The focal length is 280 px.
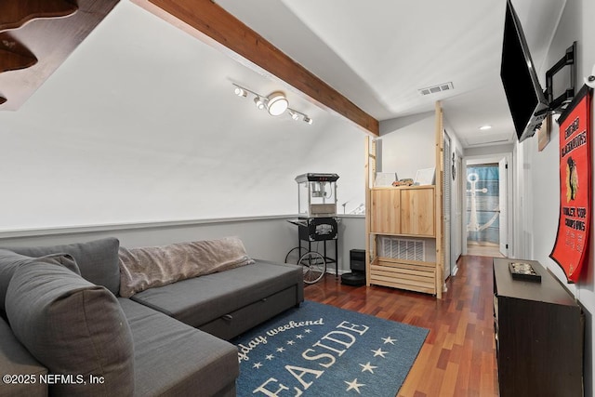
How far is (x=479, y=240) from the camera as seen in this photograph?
7.75 m

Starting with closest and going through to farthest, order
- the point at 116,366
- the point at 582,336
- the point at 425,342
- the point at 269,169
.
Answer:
1. the point at 116,366
2. the point at 582,336
3. the point at 425,342
4. the point at 269,169

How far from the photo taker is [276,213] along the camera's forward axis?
4648 mm

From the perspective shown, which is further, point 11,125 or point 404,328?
point 404,328

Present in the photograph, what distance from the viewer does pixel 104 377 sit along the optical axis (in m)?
0.90

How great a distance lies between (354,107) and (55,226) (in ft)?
10.5

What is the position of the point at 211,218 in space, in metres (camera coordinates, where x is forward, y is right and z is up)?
(3.49, -1.08, -0.24)

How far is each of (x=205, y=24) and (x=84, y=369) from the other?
1714 millimetres

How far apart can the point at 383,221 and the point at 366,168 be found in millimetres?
776

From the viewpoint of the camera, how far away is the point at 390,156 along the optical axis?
409 centimetres

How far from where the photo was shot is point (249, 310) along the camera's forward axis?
8.01ft

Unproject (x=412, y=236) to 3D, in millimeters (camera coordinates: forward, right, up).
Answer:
(3781, 1557, -517)

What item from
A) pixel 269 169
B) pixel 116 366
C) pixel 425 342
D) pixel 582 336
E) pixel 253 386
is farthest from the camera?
pixel 269 169

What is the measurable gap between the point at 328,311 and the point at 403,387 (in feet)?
3.95

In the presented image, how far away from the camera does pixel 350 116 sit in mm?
3326

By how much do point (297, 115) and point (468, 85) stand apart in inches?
71.6

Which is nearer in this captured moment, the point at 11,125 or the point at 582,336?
the point at 582,336

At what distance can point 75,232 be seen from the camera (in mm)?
2283

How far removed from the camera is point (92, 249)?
6.86 ft

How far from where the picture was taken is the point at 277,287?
2732mm

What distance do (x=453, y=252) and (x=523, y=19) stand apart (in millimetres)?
3638

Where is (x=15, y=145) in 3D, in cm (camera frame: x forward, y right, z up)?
(197, -199, 37)

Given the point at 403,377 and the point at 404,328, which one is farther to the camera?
the point at 404,328
